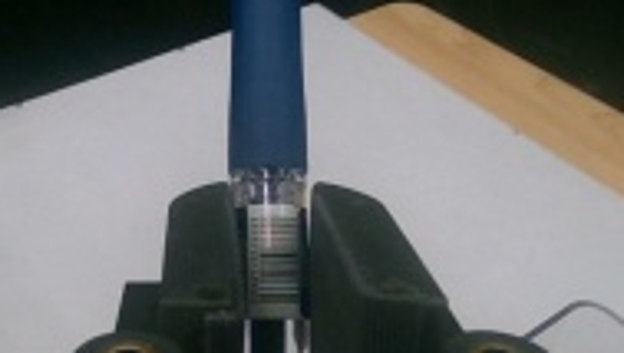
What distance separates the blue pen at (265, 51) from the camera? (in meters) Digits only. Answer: 0.097
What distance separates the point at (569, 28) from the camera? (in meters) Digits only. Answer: 1.587
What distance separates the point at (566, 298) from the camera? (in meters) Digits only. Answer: 0.365
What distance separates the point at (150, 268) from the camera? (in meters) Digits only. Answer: 0.352
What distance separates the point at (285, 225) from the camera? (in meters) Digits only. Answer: 0.091
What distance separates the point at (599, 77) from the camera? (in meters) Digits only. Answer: 1.654
